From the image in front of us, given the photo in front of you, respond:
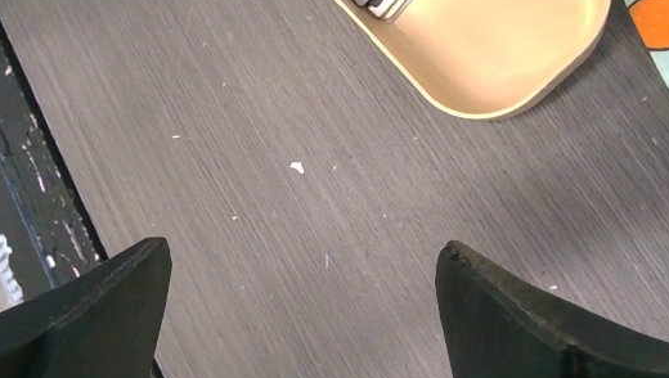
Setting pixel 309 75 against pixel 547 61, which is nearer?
pixel 547 61

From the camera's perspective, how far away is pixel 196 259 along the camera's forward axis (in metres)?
0.41

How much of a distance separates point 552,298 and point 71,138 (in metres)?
0.45

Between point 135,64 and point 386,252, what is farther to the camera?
point 135,64

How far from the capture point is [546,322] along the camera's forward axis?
9.0 cm

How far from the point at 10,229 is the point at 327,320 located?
0.32 metres

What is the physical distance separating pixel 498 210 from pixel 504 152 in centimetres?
3.3

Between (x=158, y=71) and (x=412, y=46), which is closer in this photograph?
(x=412, y=46)

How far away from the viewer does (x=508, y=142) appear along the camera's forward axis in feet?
1.02

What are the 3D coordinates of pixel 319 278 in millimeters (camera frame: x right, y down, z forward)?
(-10, 59, 368)

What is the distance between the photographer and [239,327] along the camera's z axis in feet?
1.31

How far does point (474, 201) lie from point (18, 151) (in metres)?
0.41

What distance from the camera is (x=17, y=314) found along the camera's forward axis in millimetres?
90

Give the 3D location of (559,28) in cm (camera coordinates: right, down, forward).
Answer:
(11.7, -8.4, 29.5)

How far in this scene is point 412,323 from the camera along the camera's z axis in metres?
0.34

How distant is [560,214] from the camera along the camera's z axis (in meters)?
0.30

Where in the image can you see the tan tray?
(543,63)

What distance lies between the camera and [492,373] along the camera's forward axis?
0.11m
